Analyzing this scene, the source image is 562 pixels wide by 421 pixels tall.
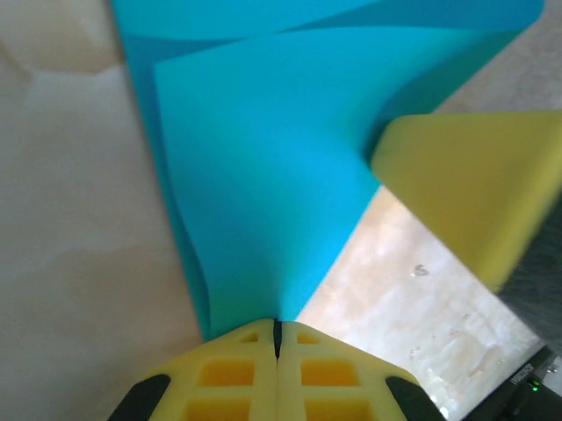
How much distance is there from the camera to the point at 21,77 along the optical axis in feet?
0.148

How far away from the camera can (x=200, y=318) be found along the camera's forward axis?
80 millimetres

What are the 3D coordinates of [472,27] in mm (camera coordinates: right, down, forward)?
(51, -48, 87)

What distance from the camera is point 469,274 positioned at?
16.5 centimetres

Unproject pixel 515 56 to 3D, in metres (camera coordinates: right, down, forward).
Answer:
(0.077, -0.051, 0.110)

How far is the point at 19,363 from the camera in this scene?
61 mm

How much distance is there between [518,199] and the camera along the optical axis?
0.060m

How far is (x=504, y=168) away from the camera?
63mm

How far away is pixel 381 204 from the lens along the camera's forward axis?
4.01 inches

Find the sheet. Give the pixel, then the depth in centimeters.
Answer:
(264, 158), 7.0 centimeters

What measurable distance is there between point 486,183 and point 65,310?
8.1 cm

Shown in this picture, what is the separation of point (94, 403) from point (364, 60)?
94mm

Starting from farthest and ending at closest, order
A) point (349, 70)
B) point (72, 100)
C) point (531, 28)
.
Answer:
point (531, 28)
point (349, 70)
point (72, 100)

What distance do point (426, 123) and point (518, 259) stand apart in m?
0.033

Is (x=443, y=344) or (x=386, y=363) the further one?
(x=443, y=344)

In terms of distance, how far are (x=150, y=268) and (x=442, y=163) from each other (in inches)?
2.49

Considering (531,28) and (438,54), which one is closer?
(438,54)

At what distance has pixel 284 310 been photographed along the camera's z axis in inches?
3.71
